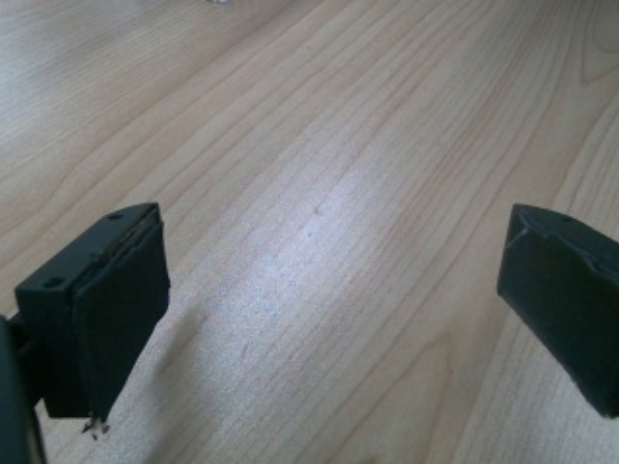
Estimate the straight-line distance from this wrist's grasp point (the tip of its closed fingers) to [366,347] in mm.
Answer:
32

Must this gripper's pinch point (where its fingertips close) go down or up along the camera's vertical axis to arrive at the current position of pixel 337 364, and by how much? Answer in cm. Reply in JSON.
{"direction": "down", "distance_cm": 3.4}

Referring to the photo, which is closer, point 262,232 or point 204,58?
point 262,232

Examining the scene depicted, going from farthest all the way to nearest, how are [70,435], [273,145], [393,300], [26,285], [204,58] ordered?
[204,58] > [273,145] > [393,300] > [70,435] > [26,285]

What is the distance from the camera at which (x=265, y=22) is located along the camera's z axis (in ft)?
0.625

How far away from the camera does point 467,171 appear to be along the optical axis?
153 mm

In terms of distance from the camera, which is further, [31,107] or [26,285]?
[31,107]

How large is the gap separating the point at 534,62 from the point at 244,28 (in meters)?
0.132

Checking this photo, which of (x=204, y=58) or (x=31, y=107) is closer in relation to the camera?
(x=31, y=107)

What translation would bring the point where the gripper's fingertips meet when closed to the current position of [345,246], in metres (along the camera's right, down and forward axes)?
(0.002, 0.003, 0.022)

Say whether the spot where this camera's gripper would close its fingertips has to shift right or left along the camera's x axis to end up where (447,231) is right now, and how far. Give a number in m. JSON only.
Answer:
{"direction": "right", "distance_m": 0.036}

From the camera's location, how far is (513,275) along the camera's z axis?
0.313ft

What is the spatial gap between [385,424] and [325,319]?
0.031 meters

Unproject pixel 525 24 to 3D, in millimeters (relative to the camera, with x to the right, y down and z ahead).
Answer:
(105, -102, 204)

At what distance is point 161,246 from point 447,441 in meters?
0.086

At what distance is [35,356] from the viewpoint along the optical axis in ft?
0.214

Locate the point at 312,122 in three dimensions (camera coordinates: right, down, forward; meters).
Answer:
(0.001, -0.042, 0.160)

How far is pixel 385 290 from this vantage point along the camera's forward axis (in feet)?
0.417

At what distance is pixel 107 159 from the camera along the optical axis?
145 mm

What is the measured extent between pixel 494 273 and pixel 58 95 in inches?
6.65

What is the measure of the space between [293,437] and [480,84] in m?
0.157

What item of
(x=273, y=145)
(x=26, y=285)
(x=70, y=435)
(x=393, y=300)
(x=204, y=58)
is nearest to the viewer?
(x=26, y=285)

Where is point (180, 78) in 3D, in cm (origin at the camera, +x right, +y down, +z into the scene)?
(-5.2, -6.2, 16.8)

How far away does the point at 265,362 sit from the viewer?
0.114 metres

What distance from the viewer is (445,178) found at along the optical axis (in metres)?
0.151

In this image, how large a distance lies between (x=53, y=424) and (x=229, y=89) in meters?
0.126

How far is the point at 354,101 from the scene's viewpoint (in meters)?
0.168
